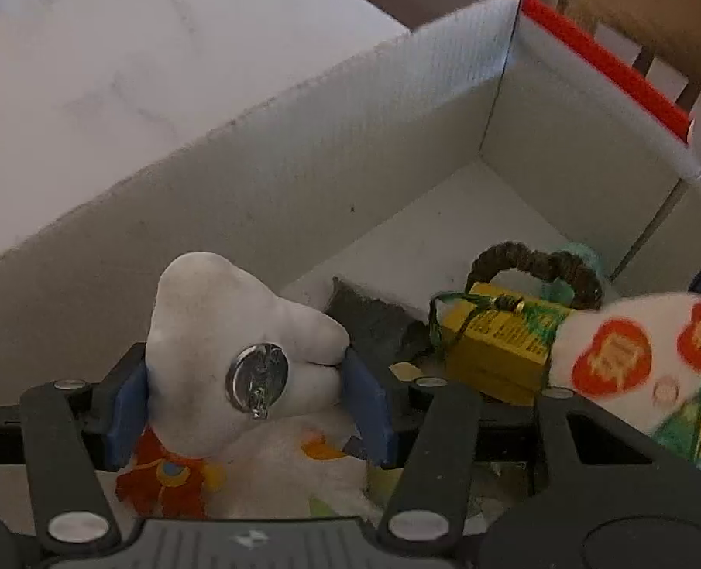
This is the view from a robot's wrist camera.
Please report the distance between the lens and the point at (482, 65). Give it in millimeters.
It's roughly 240 mm from the lens.
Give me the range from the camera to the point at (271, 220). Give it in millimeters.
Maybe 220 mm.
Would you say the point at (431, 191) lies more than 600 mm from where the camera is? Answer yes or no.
no
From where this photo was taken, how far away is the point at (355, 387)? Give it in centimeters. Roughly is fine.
Depth: 13 cm.
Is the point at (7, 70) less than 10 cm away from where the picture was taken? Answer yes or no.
no
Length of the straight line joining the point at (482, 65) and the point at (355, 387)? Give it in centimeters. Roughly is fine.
Approximately 17 cm.
